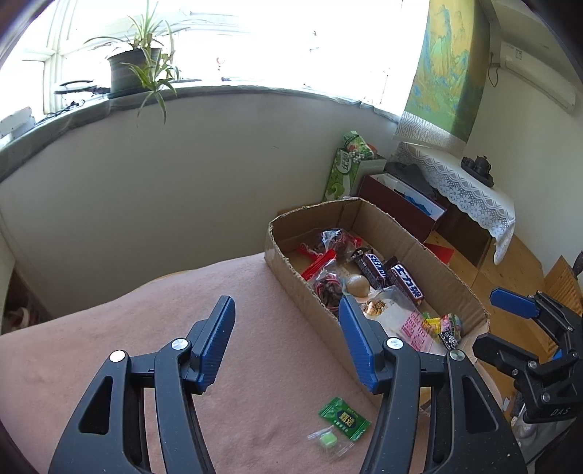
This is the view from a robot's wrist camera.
Which has more distance from the camera: the point at column 177, row 358 or the pink blanket-covered table located at column 182, row 328?
The pink blanket-covered table located at column 182, row 328.

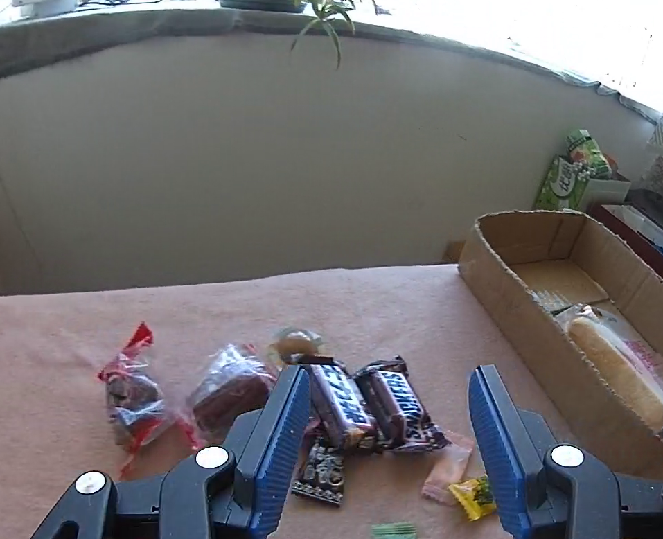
Which has more distance from the camera: the point at column 391, row 497 or the point at column 138, row 208?
The point at column 138, row 208.

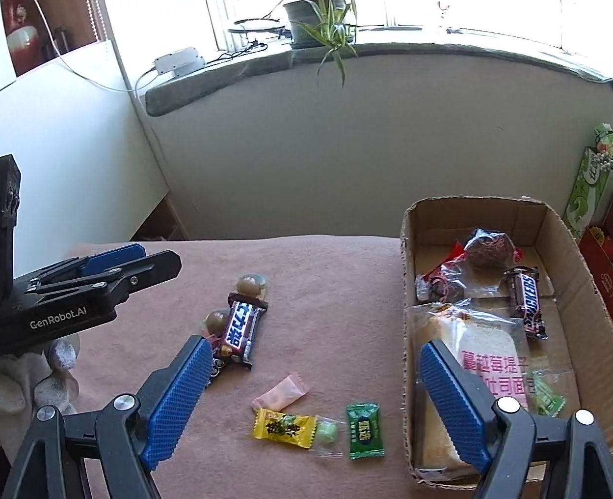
Which has more distance from the camera: the green packet located at column 363, row 431 or the point at column 220, row 60?
The point at column 220, row 60.

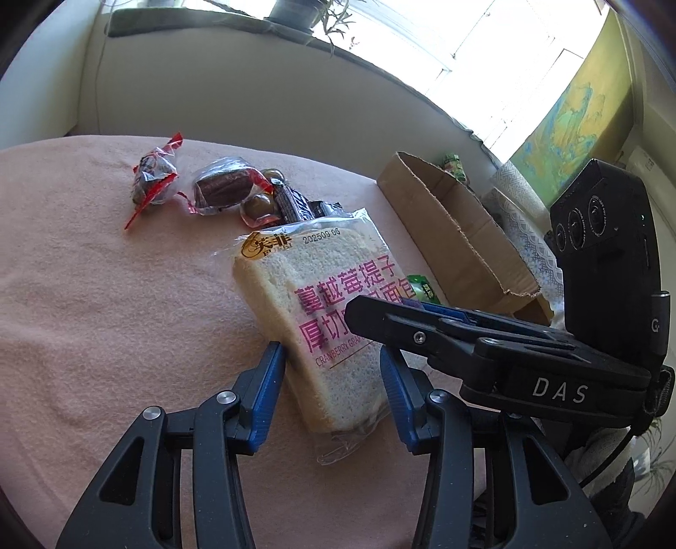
Which has more distance from the camera: the point at column 115, row 342 or the point at column 224, row 425?
The point at column 115, row 342.

